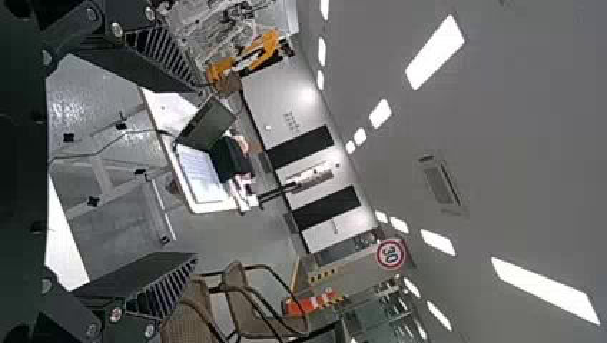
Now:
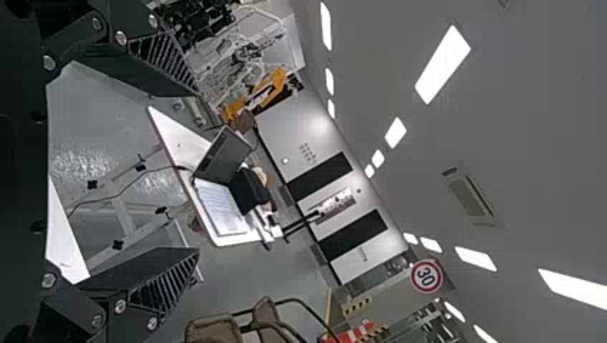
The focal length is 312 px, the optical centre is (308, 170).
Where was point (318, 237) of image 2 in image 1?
[292, 207]
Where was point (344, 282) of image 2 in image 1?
[312, 251]
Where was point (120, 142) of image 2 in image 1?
[99, 92]
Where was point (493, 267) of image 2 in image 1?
[452, 252]
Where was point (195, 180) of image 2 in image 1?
[177, 146]
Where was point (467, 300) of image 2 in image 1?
[425, 278]
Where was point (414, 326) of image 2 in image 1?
[373, 297]
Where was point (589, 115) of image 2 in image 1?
[560, 123]
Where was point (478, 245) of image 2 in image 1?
[442, 230]
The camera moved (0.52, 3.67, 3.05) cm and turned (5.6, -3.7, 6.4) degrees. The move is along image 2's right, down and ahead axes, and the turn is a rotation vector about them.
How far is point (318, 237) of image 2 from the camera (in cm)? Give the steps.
Match in image 1: (292, 207)
Lens distortion: small
Corrected for the turn = (292, 207) rotated by (-5.6, 3.7, -6.4) degrees = (318, 239)
Disparity in y = 239 - 237 = 2 px, too small to triangulate
Estimated depth ≈ 1015.2 cm
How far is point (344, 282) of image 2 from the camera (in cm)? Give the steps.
Match in image 1: (312, 251)
Lens distortion: small
Corrected for the turn = (312, 251) rotated by (-5.6, 3.7, -6.4) degrees = (344, 283)
Disparity in y = 283 - 282 = 1 px, too small to triangulate
Estimated depth ≈ 1011.3 cm
